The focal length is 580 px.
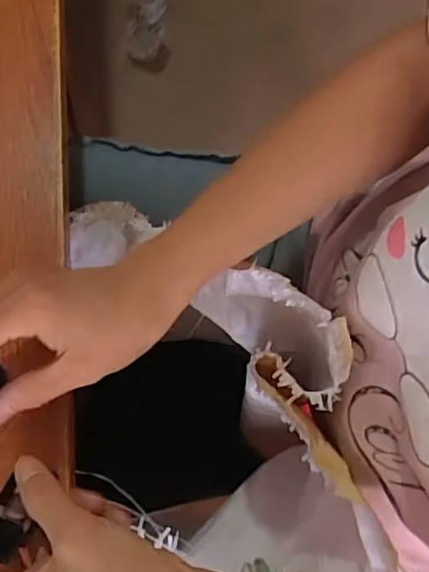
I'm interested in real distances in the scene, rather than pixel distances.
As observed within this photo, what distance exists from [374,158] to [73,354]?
0.644 feet

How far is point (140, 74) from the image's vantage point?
3.537 feet

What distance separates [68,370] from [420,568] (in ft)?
0.833

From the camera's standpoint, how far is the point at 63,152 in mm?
372

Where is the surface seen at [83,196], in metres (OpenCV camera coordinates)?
(-0.124, -0.083, 0.521)

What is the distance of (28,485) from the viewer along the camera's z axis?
270 mm

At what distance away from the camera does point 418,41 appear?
338 mm

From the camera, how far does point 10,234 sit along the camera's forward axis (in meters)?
0.352

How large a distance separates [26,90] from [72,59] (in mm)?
687

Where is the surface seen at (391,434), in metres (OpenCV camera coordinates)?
(0.095, 0.083, 0.354)

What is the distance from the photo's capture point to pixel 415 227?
11.47 inches

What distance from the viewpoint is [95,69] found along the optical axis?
102.4 centimetres

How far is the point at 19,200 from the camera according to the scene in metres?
0.361

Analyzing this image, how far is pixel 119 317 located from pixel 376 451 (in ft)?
0.575

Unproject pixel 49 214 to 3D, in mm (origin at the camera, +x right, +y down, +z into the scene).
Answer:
(-108, -47, 360)

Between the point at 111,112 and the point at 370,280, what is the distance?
84.1 centimetres

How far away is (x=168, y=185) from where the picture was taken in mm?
524
